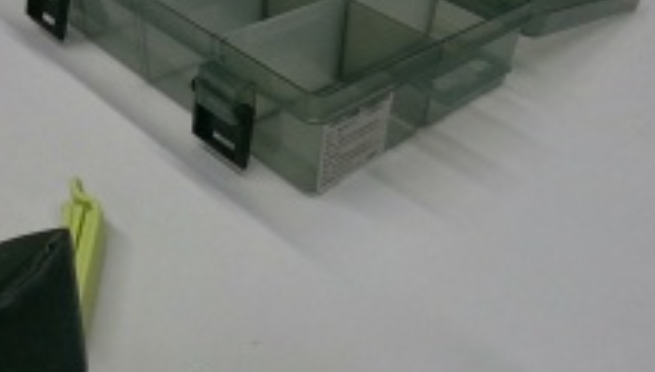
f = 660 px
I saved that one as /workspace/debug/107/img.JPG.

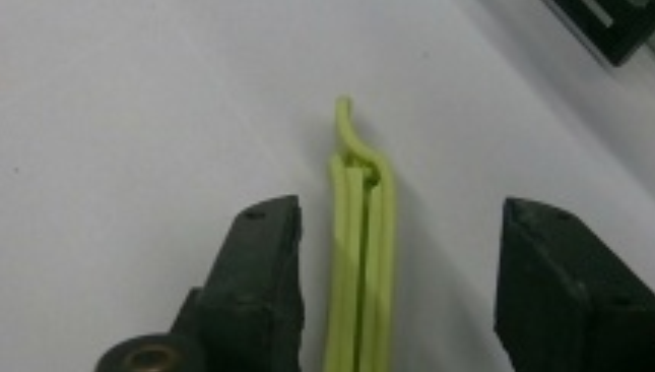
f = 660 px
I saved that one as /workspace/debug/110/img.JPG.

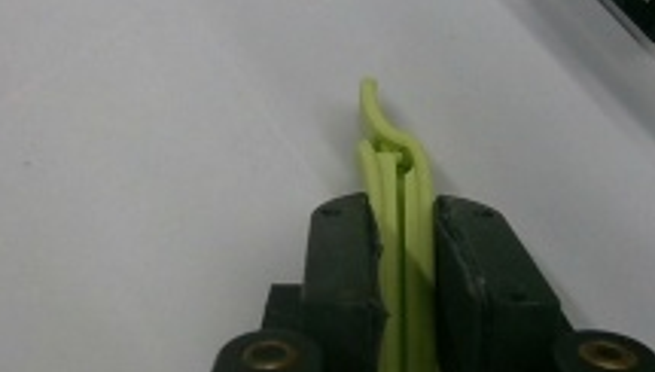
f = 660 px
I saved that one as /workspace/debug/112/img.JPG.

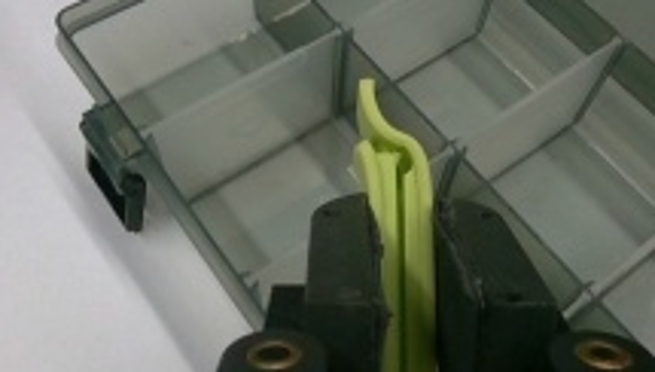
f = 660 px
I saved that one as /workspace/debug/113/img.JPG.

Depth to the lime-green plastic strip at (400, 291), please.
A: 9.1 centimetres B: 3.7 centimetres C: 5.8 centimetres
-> A: 9.1 centimetres
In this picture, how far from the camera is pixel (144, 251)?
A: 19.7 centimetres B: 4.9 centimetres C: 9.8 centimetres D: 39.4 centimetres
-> A: 19.7 centimetres
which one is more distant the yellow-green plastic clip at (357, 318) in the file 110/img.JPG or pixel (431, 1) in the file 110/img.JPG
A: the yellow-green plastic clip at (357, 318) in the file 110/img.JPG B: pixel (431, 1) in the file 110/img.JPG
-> B: pixel (431, 1) in the file 110/img.JPG
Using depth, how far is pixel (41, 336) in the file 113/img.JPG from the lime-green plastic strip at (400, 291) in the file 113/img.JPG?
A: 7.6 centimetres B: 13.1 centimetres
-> B: 13.1 centimetres
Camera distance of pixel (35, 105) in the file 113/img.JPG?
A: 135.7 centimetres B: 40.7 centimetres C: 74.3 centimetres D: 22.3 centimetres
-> D: 22.3 centimetres
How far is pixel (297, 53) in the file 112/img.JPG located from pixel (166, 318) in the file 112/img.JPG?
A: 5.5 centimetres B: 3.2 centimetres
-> A: 5.5 centimetres
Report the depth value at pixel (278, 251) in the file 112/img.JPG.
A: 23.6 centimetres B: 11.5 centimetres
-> B: 11.5 centimetres
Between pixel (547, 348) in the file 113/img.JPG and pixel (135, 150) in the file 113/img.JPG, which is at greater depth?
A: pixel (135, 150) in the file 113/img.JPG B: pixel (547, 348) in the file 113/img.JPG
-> A: pixel (135, 150) in the file 113/img.JPG
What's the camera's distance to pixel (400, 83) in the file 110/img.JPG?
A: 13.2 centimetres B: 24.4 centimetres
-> A: 13.2 centimetres
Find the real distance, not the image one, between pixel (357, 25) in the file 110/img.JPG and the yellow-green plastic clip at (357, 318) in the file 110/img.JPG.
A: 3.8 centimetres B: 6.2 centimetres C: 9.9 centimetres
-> B: 6.2 centimetres
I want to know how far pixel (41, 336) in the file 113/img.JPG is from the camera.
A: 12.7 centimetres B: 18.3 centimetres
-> B: 18.3 centimetres
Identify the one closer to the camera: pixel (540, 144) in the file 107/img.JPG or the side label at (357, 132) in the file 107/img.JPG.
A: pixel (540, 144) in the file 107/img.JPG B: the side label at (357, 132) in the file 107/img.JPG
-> B: the side label at (357, 132) in the file 107/img.JPG
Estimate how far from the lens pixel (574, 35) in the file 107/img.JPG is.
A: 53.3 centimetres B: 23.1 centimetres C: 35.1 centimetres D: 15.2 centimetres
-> C: 35.1 centimetres
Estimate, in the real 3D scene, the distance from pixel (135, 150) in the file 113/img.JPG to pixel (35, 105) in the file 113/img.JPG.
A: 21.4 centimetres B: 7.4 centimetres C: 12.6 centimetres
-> B: 7.4 centimetres
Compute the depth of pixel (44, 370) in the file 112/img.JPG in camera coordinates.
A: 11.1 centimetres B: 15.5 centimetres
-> A: 11.1 centimetres
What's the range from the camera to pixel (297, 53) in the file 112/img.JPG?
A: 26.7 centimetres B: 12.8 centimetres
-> B: 12.8 centimetres
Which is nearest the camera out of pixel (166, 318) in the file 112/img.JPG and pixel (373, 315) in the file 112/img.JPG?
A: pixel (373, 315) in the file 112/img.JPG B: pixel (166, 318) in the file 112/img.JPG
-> A: pixel (373, 315) in the file 112/img.JPG
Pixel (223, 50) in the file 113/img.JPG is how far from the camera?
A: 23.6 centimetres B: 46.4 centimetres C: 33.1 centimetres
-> A: 23.6 centimetres
